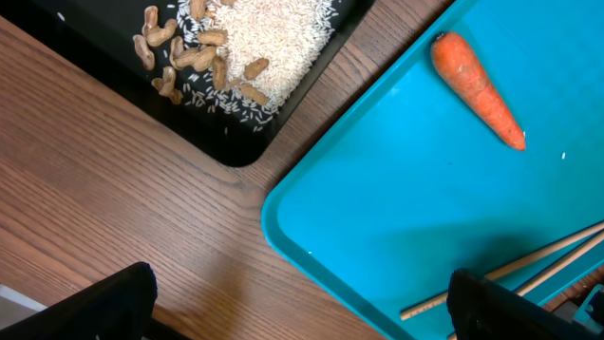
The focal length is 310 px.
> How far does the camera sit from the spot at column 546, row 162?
Around 29.0cm.
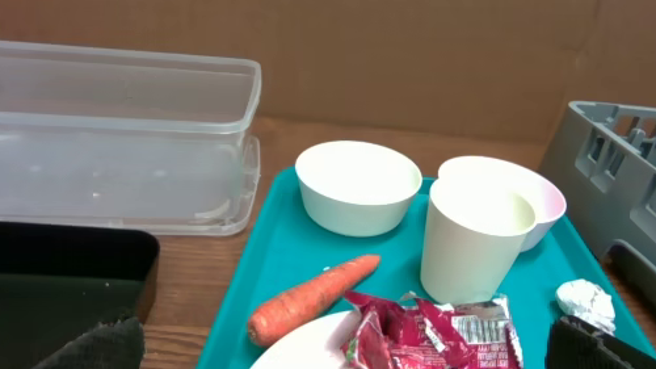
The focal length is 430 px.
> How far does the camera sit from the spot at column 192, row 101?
Around 49.0cm.
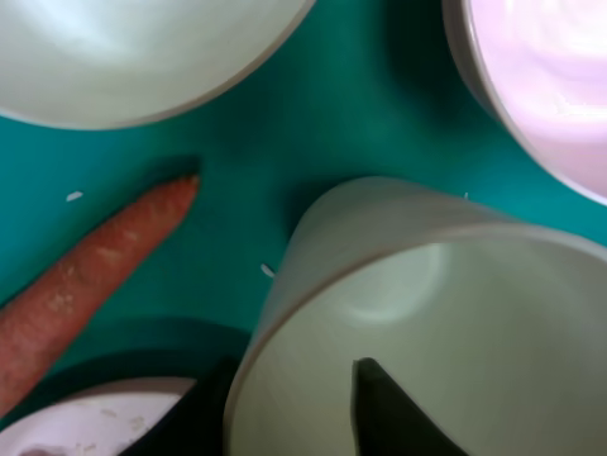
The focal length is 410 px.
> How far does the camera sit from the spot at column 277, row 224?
Around 14.3cm.
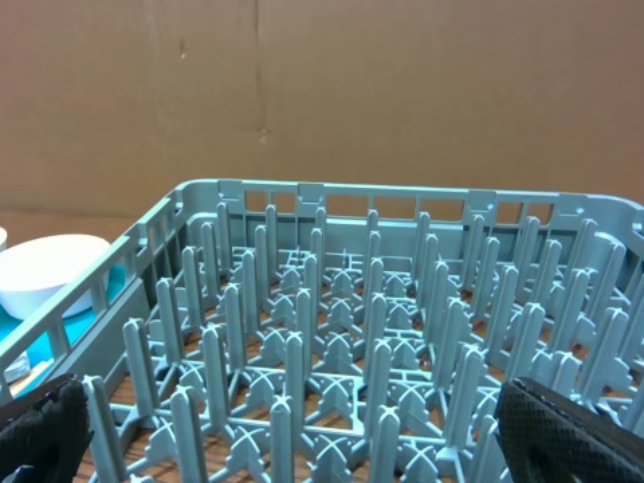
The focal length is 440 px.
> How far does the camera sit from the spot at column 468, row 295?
Around 48.3cm.
